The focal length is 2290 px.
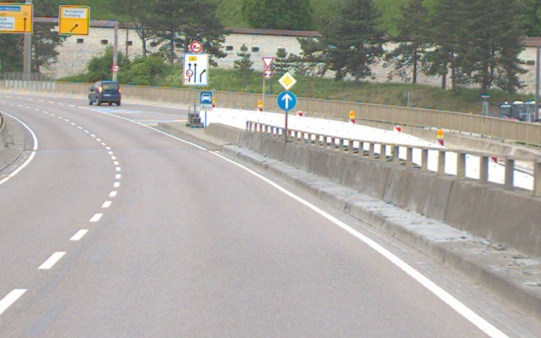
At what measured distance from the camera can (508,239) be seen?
26.4m

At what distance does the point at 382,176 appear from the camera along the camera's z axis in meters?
45.2

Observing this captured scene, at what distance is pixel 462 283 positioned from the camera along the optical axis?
21955mm

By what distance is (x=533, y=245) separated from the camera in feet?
78.9
